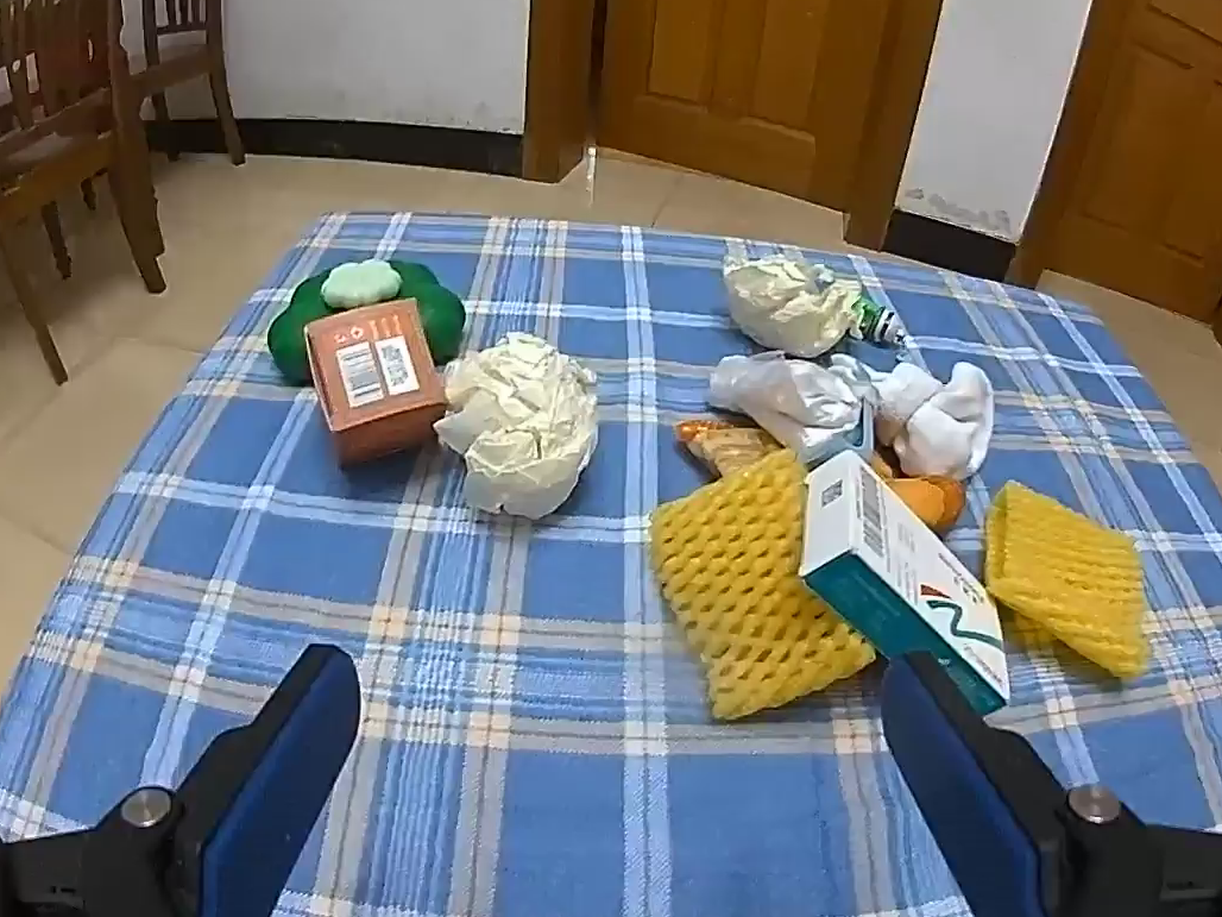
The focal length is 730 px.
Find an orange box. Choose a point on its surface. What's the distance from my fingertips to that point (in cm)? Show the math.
Where the fingertips would meet: at (623, 644), depth ≈ 13.1 cm
Orange box: at (379, 390), depth ≈ 24.7 cm
Forward = object depth - fingertip depth = 24.7 - 13.1 = 11.6 cm
Right of the fingertips ≈ -8.6 cm
Down from the fingertips ≈ -5.7 cm
Total distance = √(forward² + right² + down²) = √(11.6² + (-8.6)² + (-5.7)²) = 15.5 cm
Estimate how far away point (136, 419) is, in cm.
109.7
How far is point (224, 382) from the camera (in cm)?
31.6
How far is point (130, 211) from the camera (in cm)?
126.1
